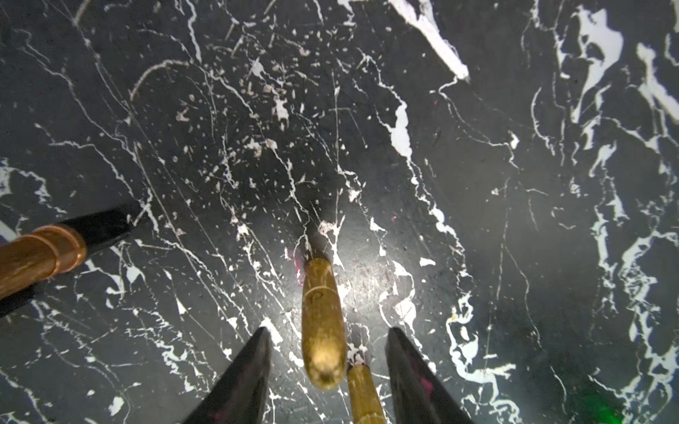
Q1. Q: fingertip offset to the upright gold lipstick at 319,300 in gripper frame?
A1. Looks like 0.2in left, 0.2in up and 0.6in forward.

